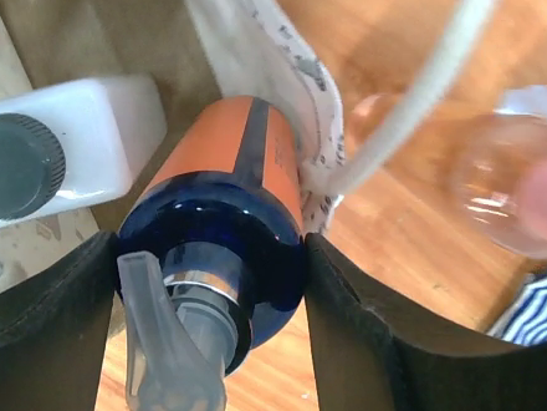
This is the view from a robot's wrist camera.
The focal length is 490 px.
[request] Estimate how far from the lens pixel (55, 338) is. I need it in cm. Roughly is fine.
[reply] Approx. 9 centimeters.
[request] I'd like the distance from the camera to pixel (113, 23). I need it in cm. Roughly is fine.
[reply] Approx. 30 centimeters.
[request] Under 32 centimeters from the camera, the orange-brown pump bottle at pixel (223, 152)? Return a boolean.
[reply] True
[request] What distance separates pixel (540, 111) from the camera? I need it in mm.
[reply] Approx. 194 millimeters.
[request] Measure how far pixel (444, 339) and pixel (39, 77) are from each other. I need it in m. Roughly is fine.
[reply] Approx. 0.31 meters.
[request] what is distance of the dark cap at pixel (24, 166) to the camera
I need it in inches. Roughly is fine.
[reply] Approx. 6 inches.
